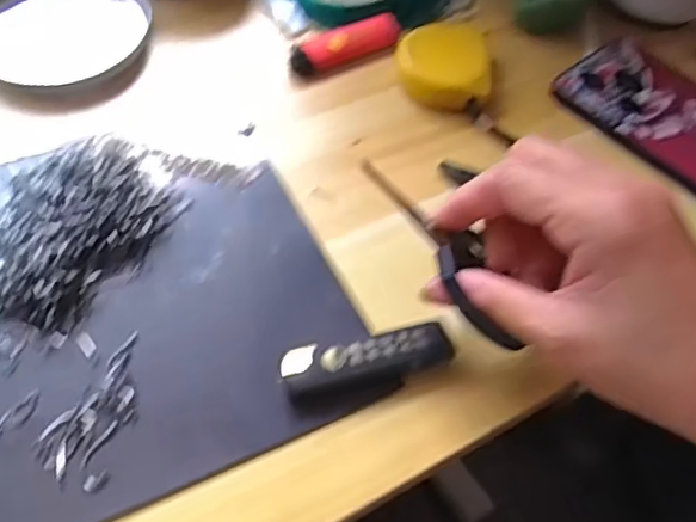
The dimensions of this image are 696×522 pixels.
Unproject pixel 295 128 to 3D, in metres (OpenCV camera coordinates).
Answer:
(-0.031, -0.078, 0.416)

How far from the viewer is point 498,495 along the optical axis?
1.129 meters

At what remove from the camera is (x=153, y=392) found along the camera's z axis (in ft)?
1.030

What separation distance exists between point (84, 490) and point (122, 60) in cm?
26.7

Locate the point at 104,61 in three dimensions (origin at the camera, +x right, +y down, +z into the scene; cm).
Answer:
(-15.4, -12.6, 43.4)

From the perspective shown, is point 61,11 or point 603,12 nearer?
point 61,11

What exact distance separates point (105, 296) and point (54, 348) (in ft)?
0.109

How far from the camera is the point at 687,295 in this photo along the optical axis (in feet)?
0.882

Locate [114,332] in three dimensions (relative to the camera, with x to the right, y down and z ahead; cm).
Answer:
(-10.7, 3.3, 32.6)

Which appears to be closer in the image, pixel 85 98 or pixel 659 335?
pixel 659 335

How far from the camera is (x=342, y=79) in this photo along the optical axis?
1.445ft

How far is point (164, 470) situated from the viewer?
30.2cm

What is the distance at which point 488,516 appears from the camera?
3.669 ft

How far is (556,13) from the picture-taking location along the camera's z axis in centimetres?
46.8

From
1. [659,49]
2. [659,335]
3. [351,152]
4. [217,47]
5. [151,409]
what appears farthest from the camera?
[659,49]

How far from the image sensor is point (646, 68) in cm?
46.0

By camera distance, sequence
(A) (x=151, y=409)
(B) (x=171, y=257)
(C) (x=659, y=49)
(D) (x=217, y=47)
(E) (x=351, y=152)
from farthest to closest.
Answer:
(C) (x=659, y=49), (D) (x=217, y=47), (E) (x=351, y=152), (B) (x=171, y=257), (A) (x=151, y=409)

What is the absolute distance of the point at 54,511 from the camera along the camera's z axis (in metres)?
0.285

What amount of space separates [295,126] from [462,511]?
84.1cm

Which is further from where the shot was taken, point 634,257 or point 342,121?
point 342,121

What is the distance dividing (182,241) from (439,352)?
0.449 ft

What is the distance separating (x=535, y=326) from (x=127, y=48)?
0.307m

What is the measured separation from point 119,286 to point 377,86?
0.665 feet
